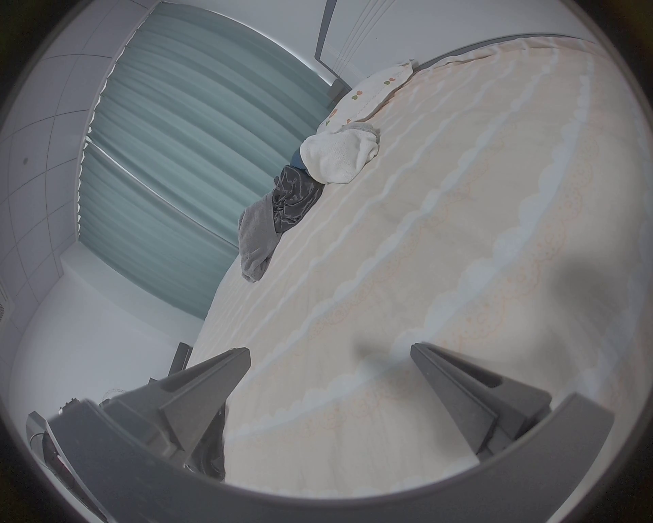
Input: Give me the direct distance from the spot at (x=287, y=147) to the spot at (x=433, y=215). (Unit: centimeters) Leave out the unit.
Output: 153.8
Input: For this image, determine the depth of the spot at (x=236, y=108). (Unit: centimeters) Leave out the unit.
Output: 102.1
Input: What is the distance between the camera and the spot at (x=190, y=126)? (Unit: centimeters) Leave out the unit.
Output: 100.2
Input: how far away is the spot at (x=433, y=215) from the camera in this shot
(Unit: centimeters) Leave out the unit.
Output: 12.3
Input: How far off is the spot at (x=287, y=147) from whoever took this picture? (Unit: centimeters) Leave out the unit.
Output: 129.6
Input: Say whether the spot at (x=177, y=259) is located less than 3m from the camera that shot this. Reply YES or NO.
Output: YES.
